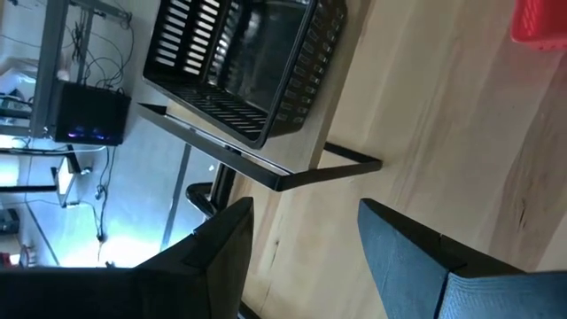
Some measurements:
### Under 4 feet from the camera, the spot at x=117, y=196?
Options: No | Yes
No

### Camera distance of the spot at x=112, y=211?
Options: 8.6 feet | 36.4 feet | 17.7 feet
8.6 feet

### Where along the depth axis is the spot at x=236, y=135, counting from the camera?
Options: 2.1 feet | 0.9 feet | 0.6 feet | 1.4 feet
0.6 feet

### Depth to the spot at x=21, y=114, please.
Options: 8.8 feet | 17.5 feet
8.8 feet

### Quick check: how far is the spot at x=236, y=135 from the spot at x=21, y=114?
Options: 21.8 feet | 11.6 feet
11.6 feet

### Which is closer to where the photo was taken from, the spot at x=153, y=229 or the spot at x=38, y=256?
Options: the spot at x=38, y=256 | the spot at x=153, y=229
the spot at x=153, y=229

